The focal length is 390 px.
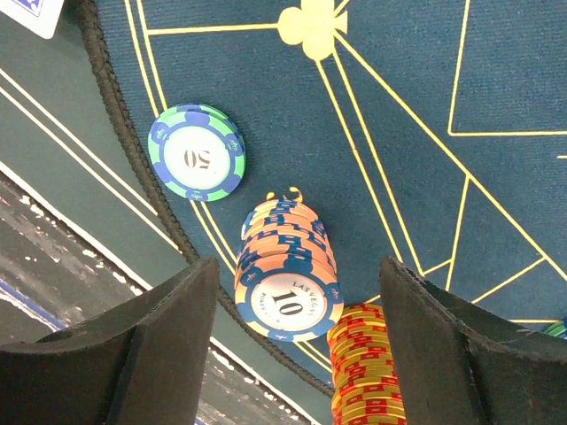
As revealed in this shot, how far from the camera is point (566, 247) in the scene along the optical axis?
0.172 metres

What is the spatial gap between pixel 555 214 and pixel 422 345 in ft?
0.374

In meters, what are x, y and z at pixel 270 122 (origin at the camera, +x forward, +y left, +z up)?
(0.161, 0.005, 0.037)

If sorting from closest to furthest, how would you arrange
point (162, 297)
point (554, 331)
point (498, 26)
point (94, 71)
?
1. point (162, 297)
2. point (498, 26)
3. point (94, 71)
4. point (554, 331)

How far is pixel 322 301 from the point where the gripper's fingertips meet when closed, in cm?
1.4

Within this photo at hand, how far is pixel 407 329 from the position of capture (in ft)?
0.360

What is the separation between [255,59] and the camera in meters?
0.150

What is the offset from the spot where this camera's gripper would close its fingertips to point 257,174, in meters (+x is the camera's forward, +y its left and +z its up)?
(0.025, 0.017, 0.045)

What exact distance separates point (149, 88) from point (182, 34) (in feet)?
0.086

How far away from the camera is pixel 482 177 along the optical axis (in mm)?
161

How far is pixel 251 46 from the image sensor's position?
0.484ft

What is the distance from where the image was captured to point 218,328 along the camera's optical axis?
229 mm

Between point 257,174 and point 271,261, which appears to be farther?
point 257,174

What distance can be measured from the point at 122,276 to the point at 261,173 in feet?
0.347

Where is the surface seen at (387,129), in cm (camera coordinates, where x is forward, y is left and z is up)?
(15.6, -4.3, 3.4)

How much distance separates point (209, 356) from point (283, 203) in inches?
4.93

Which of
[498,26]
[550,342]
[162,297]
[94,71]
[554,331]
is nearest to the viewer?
[550,342]

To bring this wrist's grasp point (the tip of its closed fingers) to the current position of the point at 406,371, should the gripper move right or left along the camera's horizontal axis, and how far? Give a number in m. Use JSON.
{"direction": "right", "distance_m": 0.031}

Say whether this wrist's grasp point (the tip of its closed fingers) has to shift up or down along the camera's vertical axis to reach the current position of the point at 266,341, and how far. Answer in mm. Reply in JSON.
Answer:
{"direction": "down", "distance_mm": 47}

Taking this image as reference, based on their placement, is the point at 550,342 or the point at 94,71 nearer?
the point at 550,342

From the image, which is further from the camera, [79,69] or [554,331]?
[554,331]

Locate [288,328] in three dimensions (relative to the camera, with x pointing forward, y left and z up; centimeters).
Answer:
(14.4, -0.2, -4.3)

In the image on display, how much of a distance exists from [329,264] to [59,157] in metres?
0.137

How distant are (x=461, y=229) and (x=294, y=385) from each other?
0.486 feet

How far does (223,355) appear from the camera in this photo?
0.241 m

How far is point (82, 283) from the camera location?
0.223 m

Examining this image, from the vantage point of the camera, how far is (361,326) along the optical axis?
7.56 inches
